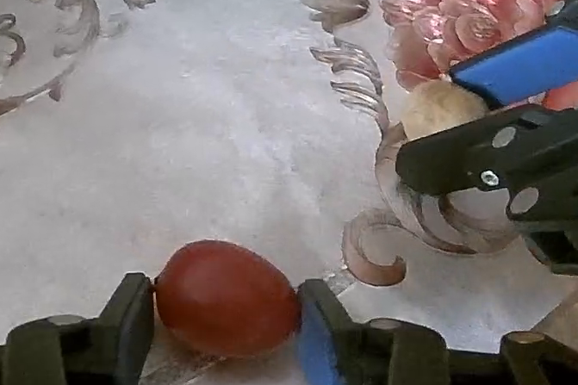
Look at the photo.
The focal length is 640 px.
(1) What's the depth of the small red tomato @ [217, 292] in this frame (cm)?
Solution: 14.0
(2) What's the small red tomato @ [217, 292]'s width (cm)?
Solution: 3.3
